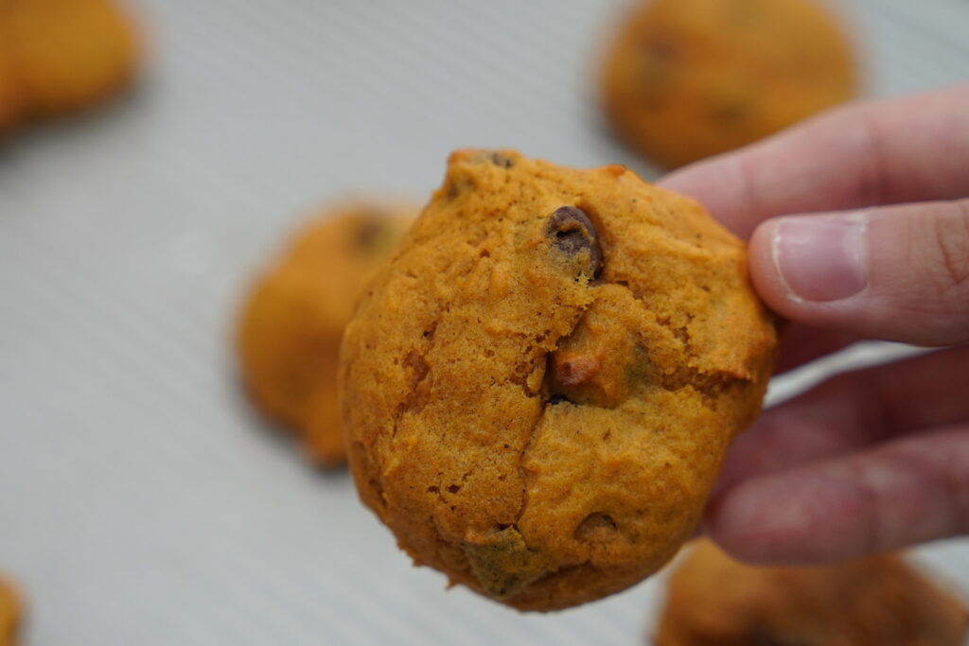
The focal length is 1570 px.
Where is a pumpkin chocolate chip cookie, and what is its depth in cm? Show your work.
Position in the image: (550, 378)
Opposite edges: (465, 584), (635, 177)
Span in pixels = √((635 - 465)² + (584 - 177)²) = 441 px
Real span ≈ 5.9 cm
Distance from the camera = focal length × real span / span in pixels = 1570 × 5.9 / 441 = 21.0 cm
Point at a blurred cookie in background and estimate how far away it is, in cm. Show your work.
Position in the image: (314, 318)
Opposite edges: (279, 420), (355, 201)
Span in pixels = √((355 - 279)² + (420 - 201)²) = 232 px
Real span ≈ 5.0 cm
Distance from the camera = focal length × real span / span in pixels = 1570 × 5.0 / 232 = 33.8 cm
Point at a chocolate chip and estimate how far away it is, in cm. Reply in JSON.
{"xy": [575, 235], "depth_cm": 20.6}
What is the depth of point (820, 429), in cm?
27.9
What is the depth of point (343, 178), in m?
0.405
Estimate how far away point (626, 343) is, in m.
0.208
